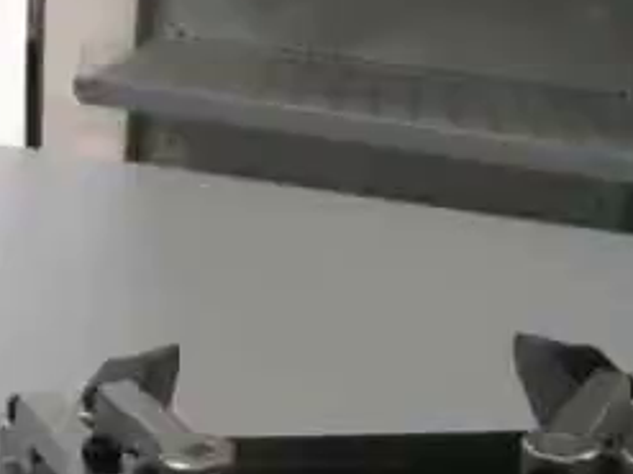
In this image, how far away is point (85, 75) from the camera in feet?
3.89

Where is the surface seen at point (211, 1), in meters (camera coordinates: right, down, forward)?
(-0.188, -0.424, 1.507)

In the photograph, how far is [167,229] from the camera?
0.53m

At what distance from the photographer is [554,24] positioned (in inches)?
56.98

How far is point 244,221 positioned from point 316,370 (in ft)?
0.63

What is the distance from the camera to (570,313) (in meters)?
0.48

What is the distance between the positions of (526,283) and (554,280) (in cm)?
2.3

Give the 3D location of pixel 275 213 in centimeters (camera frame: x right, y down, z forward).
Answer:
(-2.8, -1.6, 58.1)

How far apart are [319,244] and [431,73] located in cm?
98.1

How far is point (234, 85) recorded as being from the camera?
1232 mm

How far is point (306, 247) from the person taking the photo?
531mm

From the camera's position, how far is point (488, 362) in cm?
42.0

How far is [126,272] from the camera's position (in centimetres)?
46.9

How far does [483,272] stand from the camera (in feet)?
1.73

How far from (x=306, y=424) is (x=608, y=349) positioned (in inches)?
7.29

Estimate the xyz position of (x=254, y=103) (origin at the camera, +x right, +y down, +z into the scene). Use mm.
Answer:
(-84, -184, 1164)
